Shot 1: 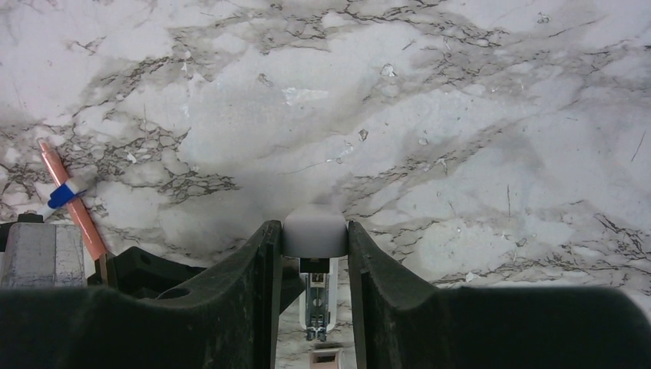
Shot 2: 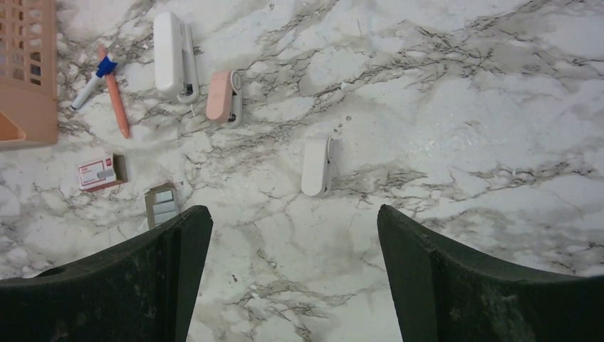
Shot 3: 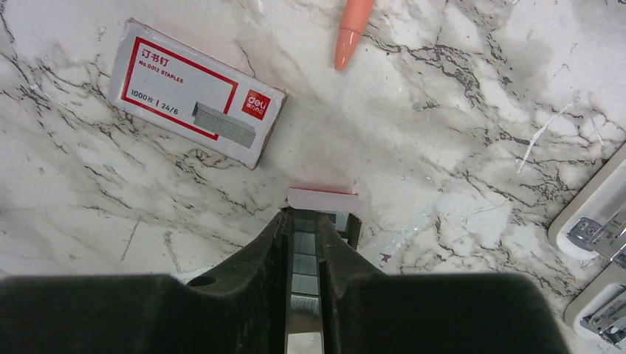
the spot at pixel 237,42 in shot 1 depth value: 9.1 inches
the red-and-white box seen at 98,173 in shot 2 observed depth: 16.3 inches
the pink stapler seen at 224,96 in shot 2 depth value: 13.4 inches
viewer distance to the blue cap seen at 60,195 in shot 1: 10.1 inches
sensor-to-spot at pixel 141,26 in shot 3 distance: 4.9 inches
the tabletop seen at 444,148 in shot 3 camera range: 6.2 inches
